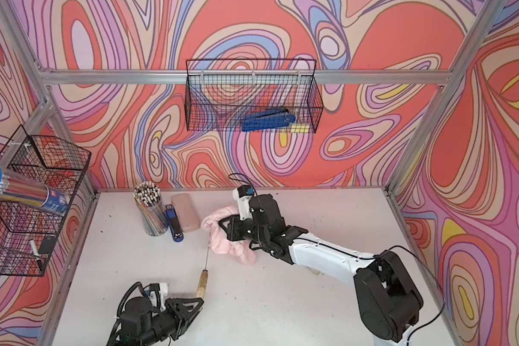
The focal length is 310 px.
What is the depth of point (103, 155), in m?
1.14
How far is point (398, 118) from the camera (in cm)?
104.3
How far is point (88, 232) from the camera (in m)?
1.10
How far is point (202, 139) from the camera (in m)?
1.10
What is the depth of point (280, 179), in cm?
124.0
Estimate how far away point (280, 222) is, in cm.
74.0
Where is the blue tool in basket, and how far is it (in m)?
(282, 118), 0.874 m
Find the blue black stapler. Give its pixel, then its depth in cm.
(173, 221), 108.2 cm
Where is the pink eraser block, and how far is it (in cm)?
(188, 221), 110.2 cm
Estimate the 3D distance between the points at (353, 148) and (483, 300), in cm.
60.5
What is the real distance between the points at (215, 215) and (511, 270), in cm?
72.9
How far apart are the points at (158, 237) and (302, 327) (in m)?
0.55
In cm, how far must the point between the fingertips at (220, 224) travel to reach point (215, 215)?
3.4
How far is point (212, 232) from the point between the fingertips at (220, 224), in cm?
3.5
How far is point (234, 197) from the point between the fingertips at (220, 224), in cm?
10.8
